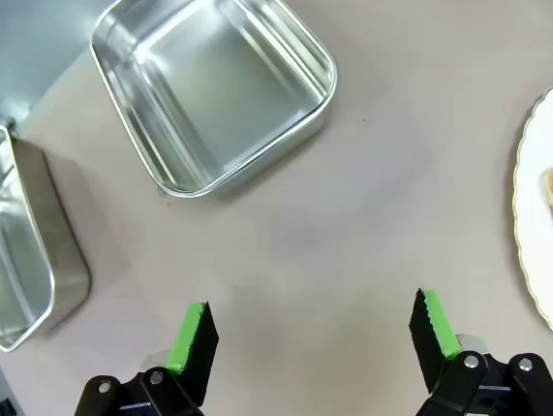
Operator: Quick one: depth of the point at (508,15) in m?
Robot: 0.218 meters
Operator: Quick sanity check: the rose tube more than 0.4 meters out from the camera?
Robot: I can't tell, because I don't see any rose tube.
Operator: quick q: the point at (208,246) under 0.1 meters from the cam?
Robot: No
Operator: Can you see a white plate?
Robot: Yes
